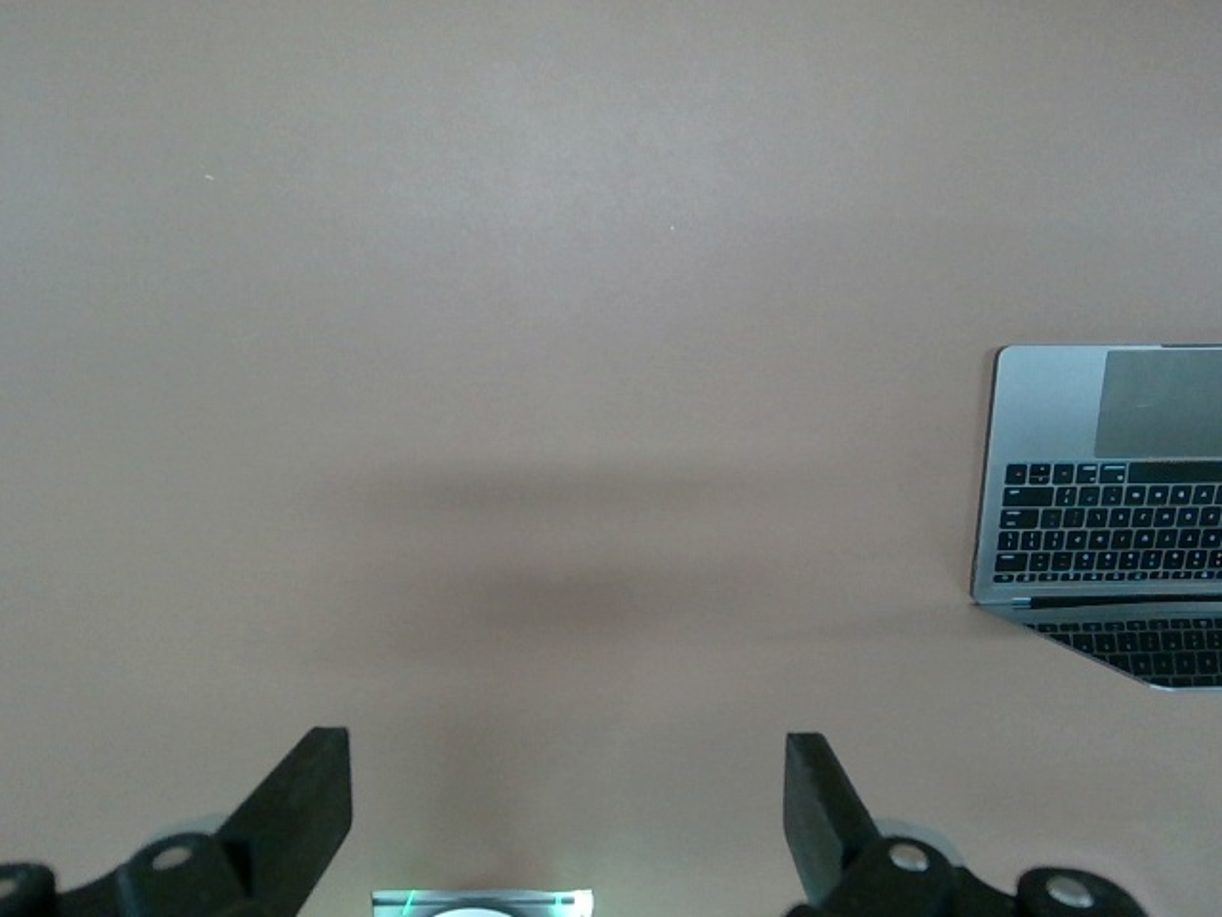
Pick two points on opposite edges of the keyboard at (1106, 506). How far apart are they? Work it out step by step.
Actual span: about 10.0 cm
Edge pixels: (1106, 463), (1108, 582)
Span in the image = sqrt((1108 - 1106)^2 + (582 - 463)^2) = 119 px
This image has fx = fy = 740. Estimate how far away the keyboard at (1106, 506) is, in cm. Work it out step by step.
Depth = focal length * actual span / span in the image = 740 * 10.0 / 119 = 62.2 cm
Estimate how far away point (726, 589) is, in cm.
59.8
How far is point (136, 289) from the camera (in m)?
0.53
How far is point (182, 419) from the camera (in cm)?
55.5
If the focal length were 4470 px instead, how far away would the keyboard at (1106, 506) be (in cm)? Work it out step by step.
Depth = focal length * actual span / span in the image = 4470 * 10.0 / 119 = 375.6 cm
